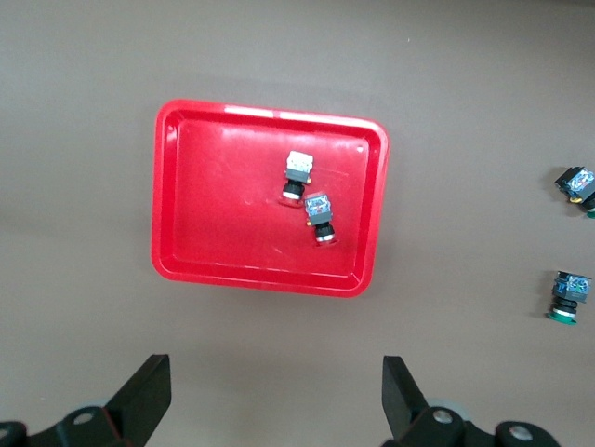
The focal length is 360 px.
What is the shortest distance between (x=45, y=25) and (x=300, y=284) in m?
0.527

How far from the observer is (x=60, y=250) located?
570 mm

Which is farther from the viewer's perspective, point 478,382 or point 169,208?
point 478,382

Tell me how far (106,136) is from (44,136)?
9.5 centimetres

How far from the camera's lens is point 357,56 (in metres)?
0.519

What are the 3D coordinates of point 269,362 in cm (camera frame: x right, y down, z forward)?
(-5.2, 22.5, 60.0)

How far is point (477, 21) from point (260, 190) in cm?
39.5

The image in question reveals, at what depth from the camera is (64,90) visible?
52.9 centimetres

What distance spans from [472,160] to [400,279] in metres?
0.213

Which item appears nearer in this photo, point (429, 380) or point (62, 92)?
point (62, 92)

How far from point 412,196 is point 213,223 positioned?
309mm

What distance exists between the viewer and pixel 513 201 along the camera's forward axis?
1.814 ft

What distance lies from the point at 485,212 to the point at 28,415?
836mm

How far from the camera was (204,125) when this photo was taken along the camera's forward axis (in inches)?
21.02

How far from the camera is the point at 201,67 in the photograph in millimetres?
523

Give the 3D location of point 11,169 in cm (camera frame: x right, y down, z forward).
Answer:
(-44.4, -8.8, 54.9)

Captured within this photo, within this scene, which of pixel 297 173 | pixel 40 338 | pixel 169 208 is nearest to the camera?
pixel 297 173

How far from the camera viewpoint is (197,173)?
1.792 ft

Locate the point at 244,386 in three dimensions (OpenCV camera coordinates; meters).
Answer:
(-0.095, 0.270, 0.608)

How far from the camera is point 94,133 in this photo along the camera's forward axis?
53.9cm

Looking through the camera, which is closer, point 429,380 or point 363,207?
point 363,207

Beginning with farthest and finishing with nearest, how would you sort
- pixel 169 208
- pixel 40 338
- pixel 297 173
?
1. pixel 40 338
2. pixel 169 208
3. pixel 297 173

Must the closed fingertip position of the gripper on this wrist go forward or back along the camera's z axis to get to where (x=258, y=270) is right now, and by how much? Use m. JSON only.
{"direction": "forward", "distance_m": 0.405}

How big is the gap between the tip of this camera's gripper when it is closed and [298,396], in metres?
0.500

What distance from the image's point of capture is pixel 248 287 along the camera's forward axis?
21.63 inches

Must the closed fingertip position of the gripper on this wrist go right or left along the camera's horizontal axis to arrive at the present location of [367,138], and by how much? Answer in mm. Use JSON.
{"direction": "right", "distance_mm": 109}

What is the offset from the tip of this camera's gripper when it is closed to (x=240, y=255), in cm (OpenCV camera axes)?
(-8.4, -1.8, 40.3)
